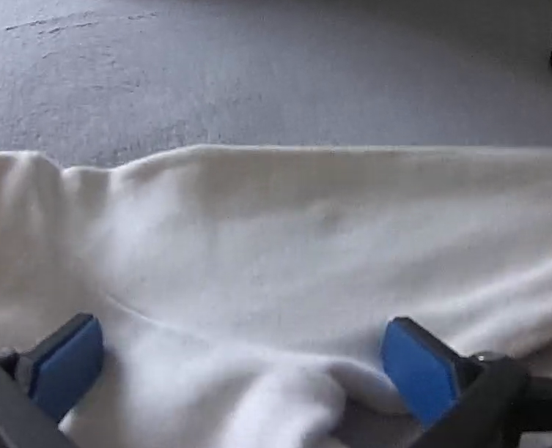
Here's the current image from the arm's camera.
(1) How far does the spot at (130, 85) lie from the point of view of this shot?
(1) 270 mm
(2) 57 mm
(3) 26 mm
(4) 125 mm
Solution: 1
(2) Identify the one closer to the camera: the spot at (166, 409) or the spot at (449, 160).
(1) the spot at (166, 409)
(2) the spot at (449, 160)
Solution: 1
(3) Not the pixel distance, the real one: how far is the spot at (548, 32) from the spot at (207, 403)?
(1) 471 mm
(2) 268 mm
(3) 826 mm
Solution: 1
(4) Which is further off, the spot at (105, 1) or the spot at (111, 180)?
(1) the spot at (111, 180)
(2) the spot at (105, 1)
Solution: 2
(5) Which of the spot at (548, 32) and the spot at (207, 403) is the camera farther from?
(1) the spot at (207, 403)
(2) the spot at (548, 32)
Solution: 2
